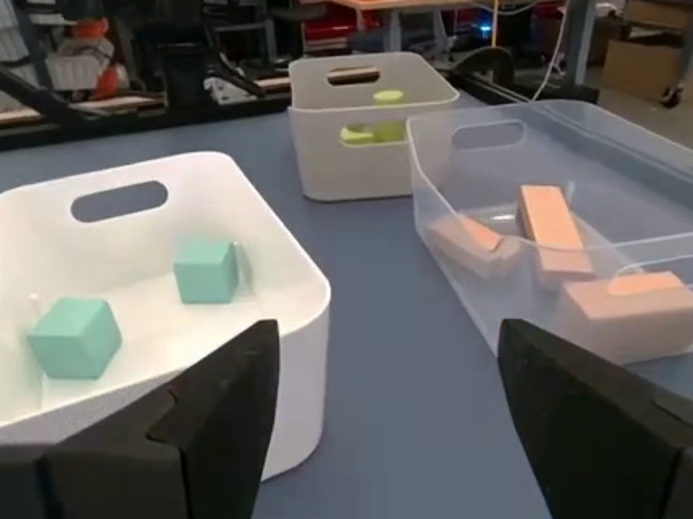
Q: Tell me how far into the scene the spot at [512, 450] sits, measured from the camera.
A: Approximately 229mm.
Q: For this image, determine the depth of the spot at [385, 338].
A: Approximately 295mm.
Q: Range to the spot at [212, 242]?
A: Approximately 319mm.
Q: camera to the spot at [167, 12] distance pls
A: Approximately 445mm.
